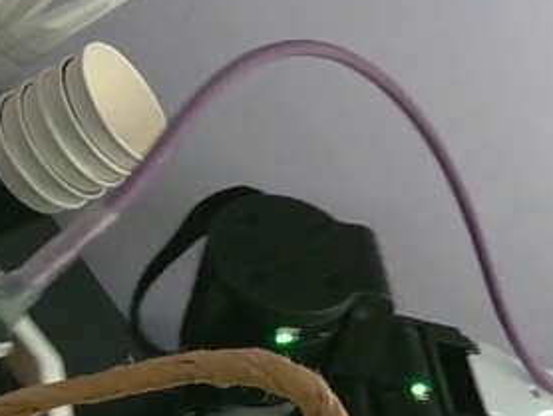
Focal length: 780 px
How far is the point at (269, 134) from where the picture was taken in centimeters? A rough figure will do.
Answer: approx. 73 cm
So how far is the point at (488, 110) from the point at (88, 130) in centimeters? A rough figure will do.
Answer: approx. 37 cm
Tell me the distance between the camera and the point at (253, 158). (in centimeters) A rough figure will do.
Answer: approx. 74 cm
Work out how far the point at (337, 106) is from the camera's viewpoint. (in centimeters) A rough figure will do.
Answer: approx. 71 cm
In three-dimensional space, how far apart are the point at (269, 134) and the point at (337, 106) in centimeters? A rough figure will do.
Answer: approx. 7 cm
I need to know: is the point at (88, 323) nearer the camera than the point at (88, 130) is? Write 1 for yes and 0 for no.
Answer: 0
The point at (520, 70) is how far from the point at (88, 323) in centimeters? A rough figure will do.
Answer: approx. 44 cm
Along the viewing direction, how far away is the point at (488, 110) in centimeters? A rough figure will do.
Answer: approx. 69 cm
